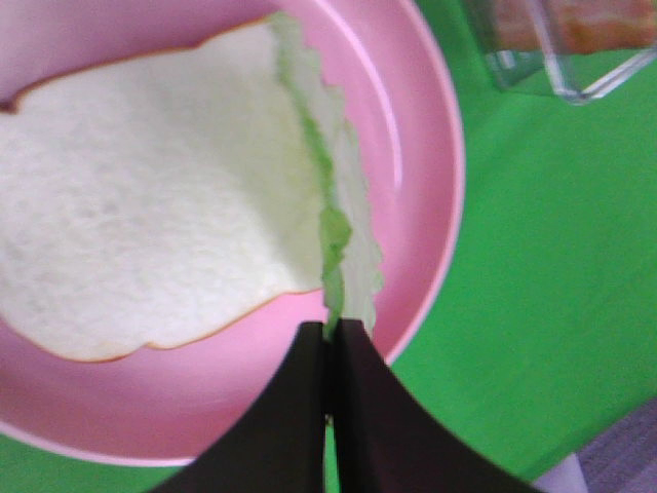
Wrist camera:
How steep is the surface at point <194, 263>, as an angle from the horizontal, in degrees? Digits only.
4

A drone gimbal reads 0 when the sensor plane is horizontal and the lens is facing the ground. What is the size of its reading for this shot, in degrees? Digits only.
24

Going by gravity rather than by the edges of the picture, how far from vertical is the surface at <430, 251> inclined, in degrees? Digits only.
38

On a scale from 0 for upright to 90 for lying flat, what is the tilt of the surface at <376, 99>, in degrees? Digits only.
66

